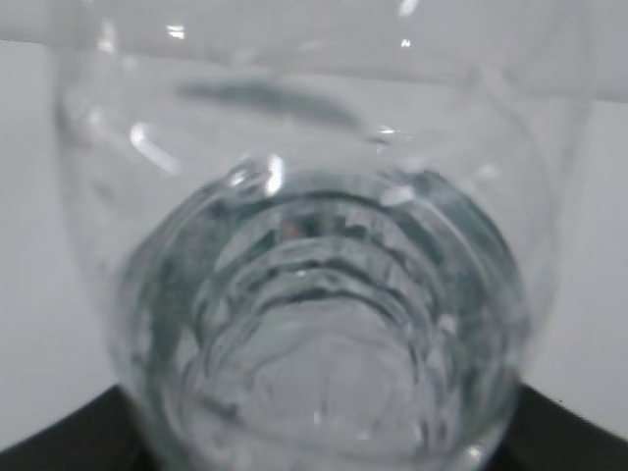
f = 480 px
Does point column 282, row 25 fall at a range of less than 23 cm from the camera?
No.
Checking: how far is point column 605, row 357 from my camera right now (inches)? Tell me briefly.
Point column 605, row 357 is at a depth of 8.3 in.
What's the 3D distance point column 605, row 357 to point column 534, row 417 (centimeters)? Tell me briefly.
Measured point to point, point column 605, row 357 and point column 534, row 417 are 17.1 cm apart.
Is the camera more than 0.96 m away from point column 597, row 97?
No.
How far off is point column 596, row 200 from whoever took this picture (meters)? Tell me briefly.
Relative to the camera, point column 596, row 200 sits at a depth of 0.297 m.
